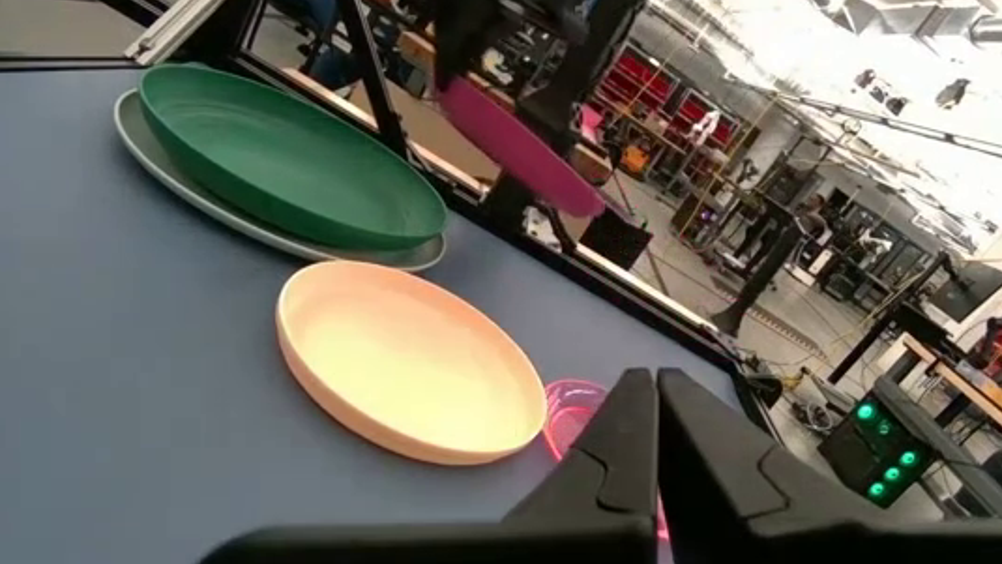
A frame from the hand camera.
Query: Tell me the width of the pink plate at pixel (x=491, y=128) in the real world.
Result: 3.8 cm
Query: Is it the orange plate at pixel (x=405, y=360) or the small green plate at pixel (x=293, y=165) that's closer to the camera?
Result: The orange plate
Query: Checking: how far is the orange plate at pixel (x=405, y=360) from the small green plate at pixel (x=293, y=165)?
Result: 24.7 cm
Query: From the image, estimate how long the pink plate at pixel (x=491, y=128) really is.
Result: 15.4 cm
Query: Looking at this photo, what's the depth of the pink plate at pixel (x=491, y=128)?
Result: 48.2 cm
